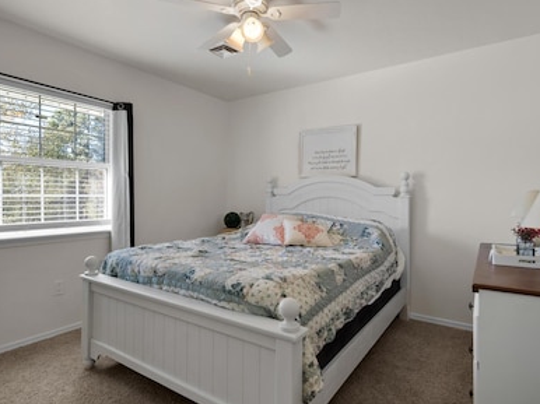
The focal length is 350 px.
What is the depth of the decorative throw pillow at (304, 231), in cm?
284.6
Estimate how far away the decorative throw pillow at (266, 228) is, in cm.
295.6
